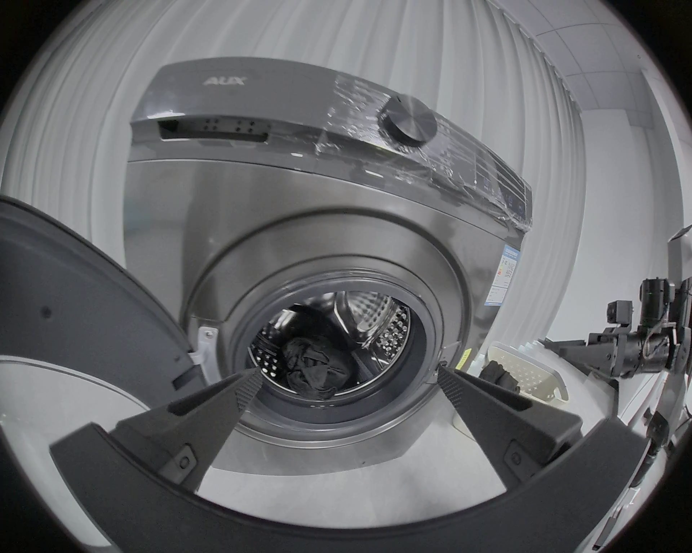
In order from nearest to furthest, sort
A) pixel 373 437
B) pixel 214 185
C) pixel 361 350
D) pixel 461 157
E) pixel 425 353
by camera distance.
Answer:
pixel 214 185
pixel 461 157
pixel 425 353
pixel 373 437
pixel 361 350

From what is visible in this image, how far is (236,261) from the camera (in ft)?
0.58

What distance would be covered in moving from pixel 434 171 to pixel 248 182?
0.621ft

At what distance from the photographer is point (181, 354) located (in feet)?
0.46

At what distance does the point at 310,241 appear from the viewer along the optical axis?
189 millimetres

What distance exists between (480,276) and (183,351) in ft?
1.31

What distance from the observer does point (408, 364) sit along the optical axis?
0.33 metres

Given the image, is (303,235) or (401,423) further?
(401,423)

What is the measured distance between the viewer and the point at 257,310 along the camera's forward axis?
19.6 centimetres

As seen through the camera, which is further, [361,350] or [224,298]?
[361,350]

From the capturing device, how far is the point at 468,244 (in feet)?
0.75

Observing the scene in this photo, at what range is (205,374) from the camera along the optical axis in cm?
20.4

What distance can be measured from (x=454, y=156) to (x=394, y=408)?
17.26 inches

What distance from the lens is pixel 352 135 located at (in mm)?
146

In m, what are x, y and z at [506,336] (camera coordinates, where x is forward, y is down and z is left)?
(1.094, 0.460, -1.207)

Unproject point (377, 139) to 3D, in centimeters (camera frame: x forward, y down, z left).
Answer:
(15.3, -13.1, -3.0)

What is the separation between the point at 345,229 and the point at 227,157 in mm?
136
